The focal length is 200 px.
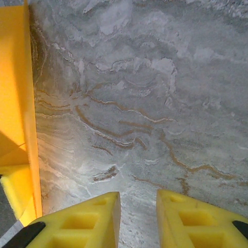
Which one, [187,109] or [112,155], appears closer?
[187,109]

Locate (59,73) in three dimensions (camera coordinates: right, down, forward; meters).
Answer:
(-0.047, -0.037, 0.149)

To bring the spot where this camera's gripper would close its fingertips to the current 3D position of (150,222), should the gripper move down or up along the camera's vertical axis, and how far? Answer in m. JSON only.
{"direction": "down", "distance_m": 0.019}

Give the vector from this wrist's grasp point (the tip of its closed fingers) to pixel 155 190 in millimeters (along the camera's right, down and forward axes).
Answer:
(10, -1, 12)

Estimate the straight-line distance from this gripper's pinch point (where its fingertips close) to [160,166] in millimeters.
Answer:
20

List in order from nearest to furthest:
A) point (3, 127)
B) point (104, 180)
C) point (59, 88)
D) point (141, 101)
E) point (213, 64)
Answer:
point (213, 64) → point (141, 101) → point (104, 180) → point (59, 88) → point (3, 127)

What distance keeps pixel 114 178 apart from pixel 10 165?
0.322 ft

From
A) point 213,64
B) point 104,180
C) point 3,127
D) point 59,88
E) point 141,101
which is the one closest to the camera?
point 213,64

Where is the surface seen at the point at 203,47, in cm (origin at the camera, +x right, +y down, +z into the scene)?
(3.4, -3.3, 8.3)

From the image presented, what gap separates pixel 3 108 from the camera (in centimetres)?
17.4

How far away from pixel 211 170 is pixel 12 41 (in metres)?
0.177

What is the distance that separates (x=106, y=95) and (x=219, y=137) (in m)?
0.068

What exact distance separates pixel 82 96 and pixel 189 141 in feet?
0.252

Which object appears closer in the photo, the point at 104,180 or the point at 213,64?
the point at 213,64

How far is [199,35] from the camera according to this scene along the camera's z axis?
8.4 cm

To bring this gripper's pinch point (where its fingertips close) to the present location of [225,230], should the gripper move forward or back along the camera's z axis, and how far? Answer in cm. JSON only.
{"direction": "back", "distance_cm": 3.6}

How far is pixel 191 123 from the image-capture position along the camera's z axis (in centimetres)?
9.0

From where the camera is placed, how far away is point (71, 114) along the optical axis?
0.474 ft

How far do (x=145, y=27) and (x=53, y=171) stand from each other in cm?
12.8

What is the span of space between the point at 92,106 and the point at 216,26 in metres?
0.082

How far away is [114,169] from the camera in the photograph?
122 millimetres

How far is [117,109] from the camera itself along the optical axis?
117mm

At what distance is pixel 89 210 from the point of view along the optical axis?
73mm

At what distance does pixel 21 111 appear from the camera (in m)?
0.172

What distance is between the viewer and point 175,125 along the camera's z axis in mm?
95

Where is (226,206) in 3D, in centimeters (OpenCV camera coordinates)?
(4.4, 3.5, 8.3)

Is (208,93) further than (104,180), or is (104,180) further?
(104,180)
